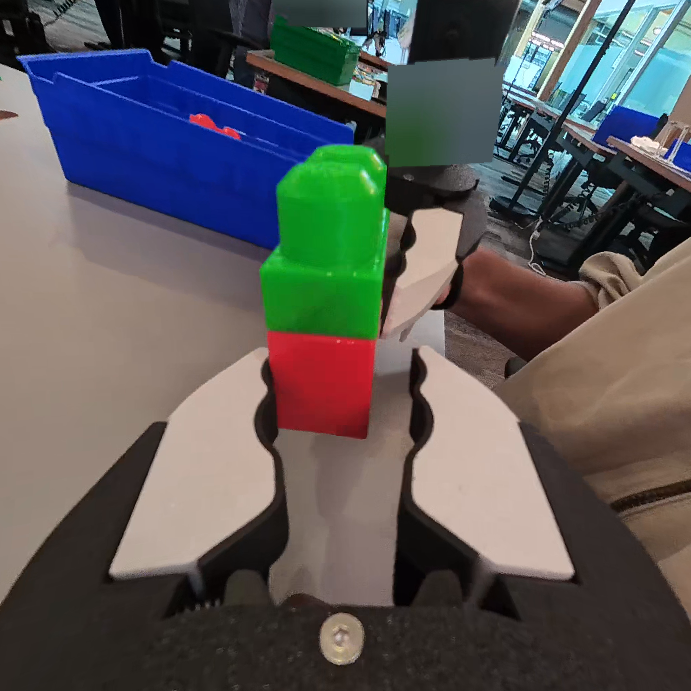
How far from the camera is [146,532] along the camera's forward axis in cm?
6.4

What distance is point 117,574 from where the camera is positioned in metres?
0.057

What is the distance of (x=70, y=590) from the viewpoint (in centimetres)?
5.5

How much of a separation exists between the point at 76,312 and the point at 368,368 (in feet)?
0.898

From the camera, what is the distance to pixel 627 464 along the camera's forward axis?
0.748 ft

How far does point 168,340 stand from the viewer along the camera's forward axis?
0.953 ft

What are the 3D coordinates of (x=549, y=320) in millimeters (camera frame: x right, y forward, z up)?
(186, 345, 20)

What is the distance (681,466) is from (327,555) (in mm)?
206

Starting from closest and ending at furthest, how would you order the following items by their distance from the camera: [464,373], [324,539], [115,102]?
[464,373] → [324,539] → [115,102]

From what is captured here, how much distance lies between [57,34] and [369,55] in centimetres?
303.3

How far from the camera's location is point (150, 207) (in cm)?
42.7

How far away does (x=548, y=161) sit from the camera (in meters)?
4.801

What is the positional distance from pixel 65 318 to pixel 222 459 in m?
0.270

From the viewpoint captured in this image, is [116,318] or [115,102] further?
[115,102]

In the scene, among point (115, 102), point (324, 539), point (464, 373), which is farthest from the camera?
point (115, 102)

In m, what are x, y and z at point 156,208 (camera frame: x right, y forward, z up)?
(-0.206, 0.425, 0.145)

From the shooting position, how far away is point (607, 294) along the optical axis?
0.338 metres

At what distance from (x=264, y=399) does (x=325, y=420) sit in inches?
1.13

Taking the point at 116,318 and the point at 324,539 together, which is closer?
the point at 324,539

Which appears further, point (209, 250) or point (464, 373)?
point (209, 250)

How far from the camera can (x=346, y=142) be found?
54.0cm

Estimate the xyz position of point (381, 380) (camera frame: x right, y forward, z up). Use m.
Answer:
(0.031, 0.324, -0.033)

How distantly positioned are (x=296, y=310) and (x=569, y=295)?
329mm
